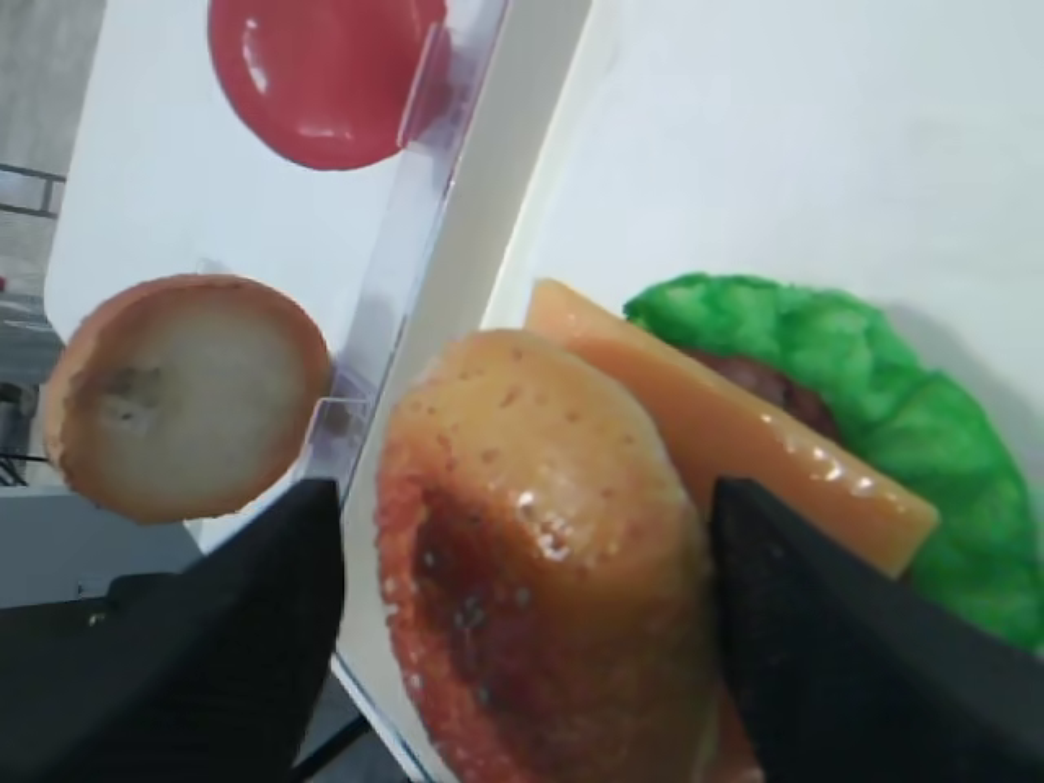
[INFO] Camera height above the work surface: 18.1 centimeters
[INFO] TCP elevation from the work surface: 9.2 centimeters
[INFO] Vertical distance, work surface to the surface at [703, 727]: 8.3 centimeters
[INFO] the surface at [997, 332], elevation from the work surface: 0.0 centimeters
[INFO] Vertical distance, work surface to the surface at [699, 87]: 0.0 centimeters
